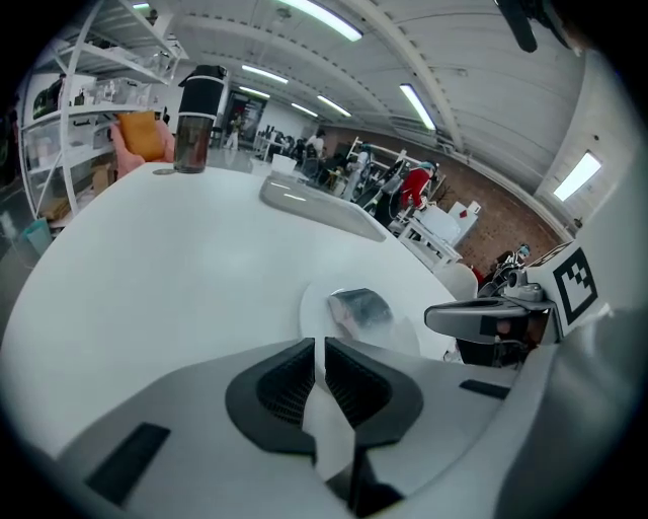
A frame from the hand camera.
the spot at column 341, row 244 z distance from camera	0.31 m.
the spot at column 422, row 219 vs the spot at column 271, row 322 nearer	The spot at column 271, row 322.
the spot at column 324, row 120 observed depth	4.31 m.
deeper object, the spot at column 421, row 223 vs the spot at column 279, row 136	The spot at column 279, row 136.
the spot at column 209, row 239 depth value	0.17 m.
